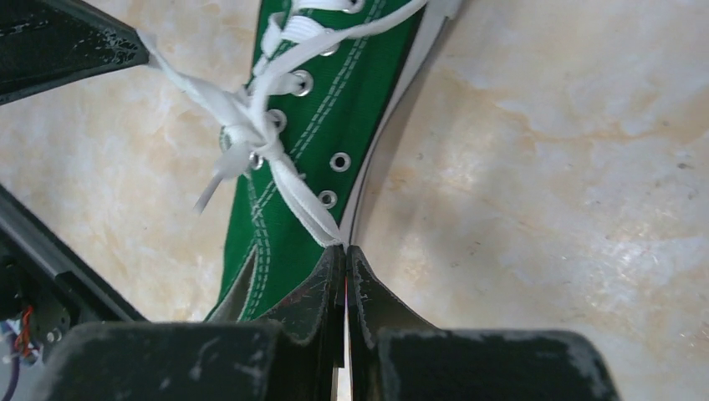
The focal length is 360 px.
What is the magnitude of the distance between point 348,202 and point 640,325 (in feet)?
0.429

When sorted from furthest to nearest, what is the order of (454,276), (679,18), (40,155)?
(40,155)
(454,276)
(679,18)

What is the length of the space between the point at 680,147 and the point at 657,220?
0.093 feet

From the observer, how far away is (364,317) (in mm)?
77

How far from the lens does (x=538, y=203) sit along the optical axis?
0.512ft

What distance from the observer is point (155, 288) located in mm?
291

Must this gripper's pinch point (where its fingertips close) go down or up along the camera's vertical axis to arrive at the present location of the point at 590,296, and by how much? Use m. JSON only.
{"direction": "down", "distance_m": 0.020}

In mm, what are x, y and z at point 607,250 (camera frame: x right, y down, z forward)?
(104, 19, 147)

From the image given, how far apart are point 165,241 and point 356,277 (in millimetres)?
224

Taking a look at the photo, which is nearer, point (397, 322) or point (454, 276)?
point (397, 322)

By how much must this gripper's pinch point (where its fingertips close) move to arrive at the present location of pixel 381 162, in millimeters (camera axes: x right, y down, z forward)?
(18, -41, 37)

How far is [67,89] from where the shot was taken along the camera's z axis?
0.307 m

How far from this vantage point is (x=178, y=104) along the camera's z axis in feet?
0.811

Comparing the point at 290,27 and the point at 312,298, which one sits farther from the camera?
the point at 290,27

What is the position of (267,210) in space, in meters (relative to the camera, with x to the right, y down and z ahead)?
(-0.034, 0.003, 0.142)

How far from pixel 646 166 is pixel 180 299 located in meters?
0.299

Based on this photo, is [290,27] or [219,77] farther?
[219,77]

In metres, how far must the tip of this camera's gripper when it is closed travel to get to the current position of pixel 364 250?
0.051

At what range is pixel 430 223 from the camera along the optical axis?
18.0cm

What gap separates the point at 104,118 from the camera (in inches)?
11.35

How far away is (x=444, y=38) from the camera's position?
163 mm

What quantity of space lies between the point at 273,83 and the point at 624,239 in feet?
0.492

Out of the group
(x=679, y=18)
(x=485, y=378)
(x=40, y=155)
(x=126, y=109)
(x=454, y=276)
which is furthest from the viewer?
(x=40, y=155)

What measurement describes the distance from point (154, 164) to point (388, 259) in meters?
0.193

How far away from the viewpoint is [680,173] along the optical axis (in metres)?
0.133

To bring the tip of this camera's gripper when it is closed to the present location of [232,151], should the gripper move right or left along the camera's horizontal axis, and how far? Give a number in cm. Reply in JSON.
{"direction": "left", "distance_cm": 4.2}

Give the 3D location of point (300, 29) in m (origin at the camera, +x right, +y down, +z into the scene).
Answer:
(-0.020, -0.063, 0.131)
